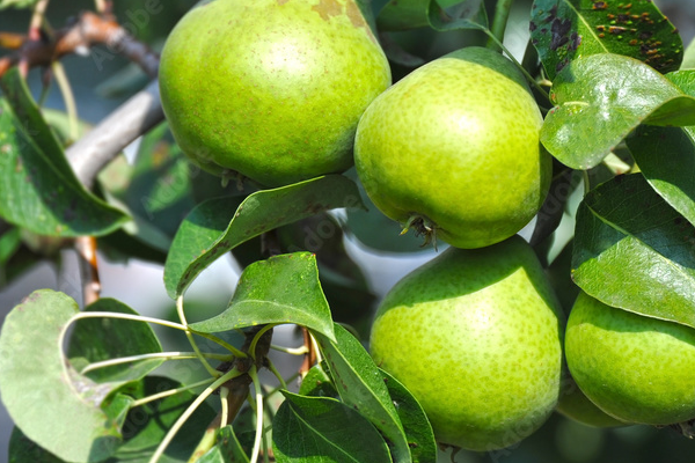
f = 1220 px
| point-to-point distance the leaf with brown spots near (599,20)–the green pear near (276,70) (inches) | 3.9 |
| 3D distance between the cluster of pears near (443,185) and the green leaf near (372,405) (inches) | 2.5 |
